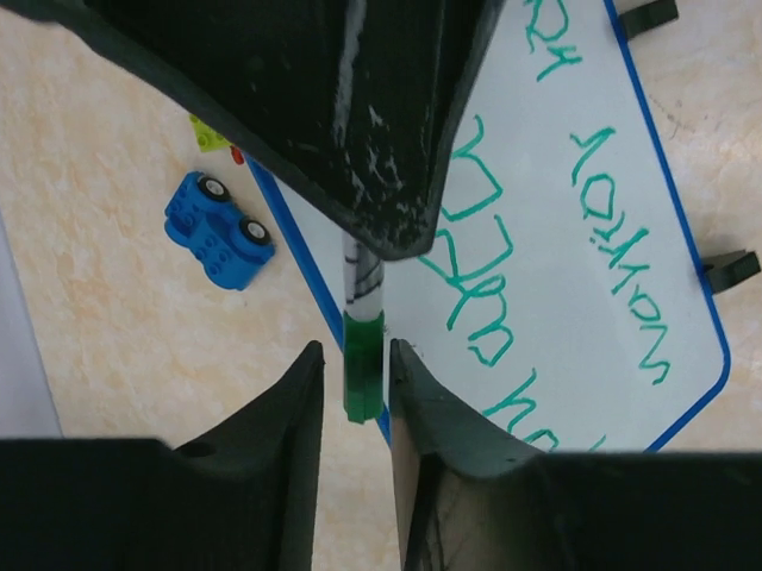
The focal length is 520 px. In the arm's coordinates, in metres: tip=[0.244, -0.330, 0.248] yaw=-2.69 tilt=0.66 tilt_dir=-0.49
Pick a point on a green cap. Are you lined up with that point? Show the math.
Green cap: pixel (363, 383)
Where the gripper would land if lowered straight down: (357, 352)
Gap right in the image ≈ 0.005 m
Gap up in the image ≈ -0.006 m
Image right, in the arm's axes = (cos(yaw), sin(yaw)) = (cos(-2.69), sin(-2.69)) = (-0.900, -0.436)
Image up, in the arm's axes = (-sin(yaw), cos(yaw)) = (0.436, -0.900)
Move = gap right × image right + gap up × image up = 0.005 × (-0.900, -0.436) + (-0.006) × (0.436, -0.900) = (-0.007, 0.003) m
Goal = tip + move = (0.244, -0.330) + (-0.007, 0.003) = (0.237, -0.327) m
Length of the move = √((-0.007)² + 0.003²) = 0.008 m
Lined up (within 0.02 m)? 0.008 < 0.02, so yes
